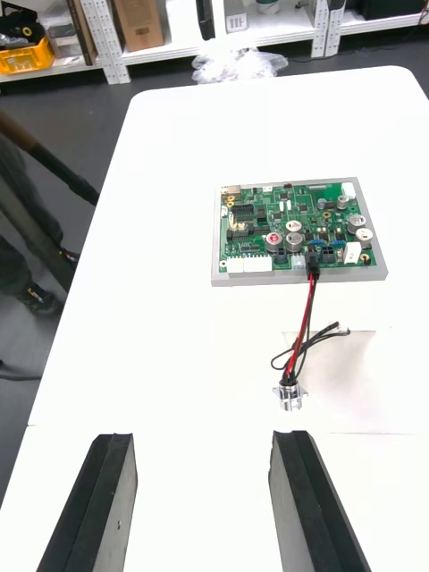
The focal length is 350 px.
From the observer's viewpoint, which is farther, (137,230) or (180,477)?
(137,230)

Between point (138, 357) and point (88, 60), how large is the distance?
7.728ft

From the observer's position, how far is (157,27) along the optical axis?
211.3cm

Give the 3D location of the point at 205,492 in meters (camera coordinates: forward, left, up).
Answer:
(0.402, 0.007, -0.240)

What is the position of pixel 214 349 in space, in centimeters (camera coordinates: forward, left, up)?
(50.2, -0.4, -9.2)

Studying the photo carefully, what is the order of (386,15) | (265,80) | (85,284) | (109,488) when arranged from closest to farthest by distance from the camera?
(109,488), (85,284), (265,80), (386,15)

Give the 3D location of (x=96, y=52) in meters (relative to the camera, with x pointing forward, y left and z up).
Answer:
(2.218, 0.732, 1.489)

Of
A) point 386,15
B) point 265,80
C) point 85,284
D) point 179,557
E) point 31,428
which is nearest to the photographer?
point 179,557

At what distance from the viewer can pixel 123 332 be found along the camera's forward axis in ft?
1.758

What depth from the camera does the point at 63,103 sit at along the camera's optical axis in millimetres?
2229

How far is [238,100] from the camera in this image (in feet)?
2.897

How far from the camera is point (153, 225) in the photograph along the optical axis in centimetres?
66.2

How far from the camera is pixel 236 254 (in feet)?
1.411

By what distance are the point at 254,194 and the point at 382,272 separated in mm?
197

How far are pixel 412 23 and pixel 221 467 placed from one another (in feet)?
8.841

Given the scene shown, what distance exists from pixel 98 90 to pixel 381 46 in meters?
1.795

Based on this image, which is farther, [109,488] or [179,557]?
[179,557]

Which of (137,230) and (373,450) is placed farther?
(137,230)

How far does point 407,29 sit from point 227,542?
2871 mm

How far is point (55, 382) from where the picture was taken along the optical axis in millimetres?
502

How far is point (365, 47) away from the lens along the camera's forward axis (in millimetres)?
2159

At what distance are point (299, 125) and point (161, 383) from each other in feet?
2.104

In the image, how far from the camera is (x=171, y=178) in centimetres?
73.7
